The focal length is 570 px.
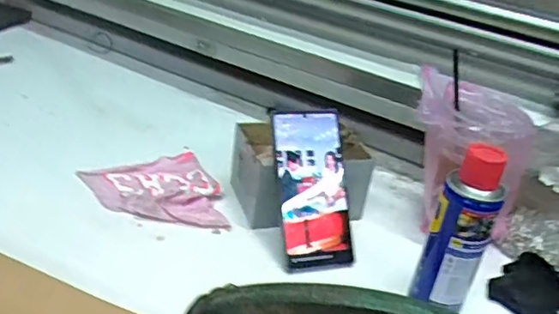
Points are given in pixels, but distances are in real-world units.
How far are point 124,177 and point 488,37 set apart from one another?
0.498 metres

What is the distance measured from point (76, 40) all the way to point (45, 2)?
0.297 feet

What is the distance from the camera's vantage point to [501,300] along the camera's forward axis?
0.577 metres

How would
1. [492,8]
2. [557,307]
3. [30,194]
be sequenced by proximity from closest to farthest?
[557,307] < [30,194] < [492,8]

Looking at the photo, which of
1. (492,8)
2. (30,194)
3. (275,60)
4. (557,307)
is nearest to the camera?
(557,307)

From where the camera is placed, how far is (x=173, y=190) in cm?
63.8

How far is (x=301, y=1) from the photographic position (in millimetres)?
865

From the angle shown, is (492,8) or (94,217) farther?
(492,8)

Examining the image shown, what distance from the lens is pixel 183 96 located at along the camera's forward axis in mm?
883

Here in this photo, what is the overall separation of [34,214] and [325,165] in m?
0.311

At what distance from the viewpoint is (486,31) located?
0.743m

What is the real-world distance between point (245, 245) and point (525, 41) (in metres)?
0.440

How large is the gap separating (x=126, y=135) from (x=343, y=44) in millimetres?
341

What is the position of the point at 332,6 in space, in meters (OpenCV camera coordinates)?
(0.078, -0.223, 0.840)

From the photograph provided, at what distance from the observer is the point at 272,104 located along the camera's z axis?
0.901 metres

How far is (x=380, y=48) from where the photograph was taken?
2.703 ft

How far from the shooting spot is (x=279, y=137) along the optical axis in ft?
1.926

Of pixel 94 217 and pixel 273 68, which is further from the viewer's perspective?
pixel 273 68

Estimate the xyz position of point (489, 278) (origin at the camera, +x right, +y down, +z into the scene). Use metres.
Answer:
(0.221, 0.127, 0.595)

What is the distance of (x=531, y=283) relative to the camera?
0.595m

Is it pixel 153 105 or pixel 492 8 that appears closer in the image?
pixel 492 8

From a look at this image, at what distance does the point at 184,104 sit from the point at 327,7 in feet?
0.846

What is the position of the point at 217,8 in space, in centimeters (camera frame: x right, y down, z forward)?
(-10.7, -25.6, 97.4)
